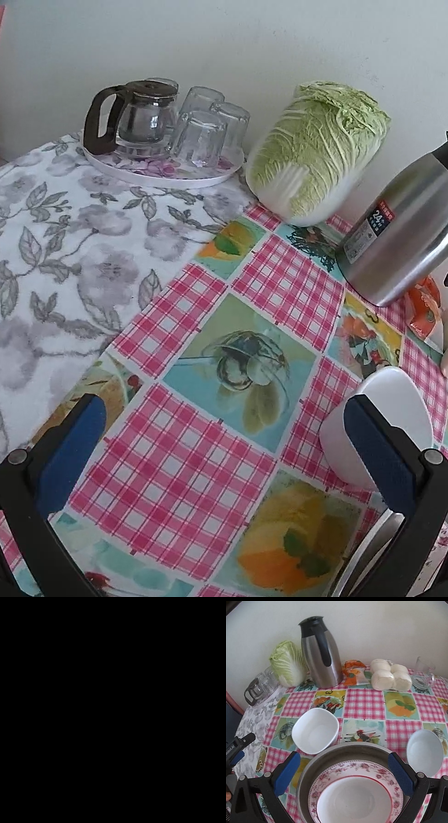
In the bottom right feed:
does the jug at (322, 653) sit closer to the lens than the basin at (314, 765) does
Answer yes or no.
no
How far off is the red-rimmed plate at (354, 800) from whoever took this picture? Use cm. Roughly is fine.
Estimated at 15 centimeters.
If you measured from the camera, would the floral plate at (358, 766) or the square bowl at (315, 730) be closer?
The floral plate is nearer the lens.
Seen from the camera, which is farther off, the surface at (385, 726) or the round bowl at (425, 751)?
It's the surface at (385, 726).
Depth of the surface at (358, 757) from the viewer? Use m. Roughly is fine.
0.18 meters or so.
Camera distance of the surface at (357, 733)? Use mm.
The camera is 270 millimeters from the surface at (357, 733).
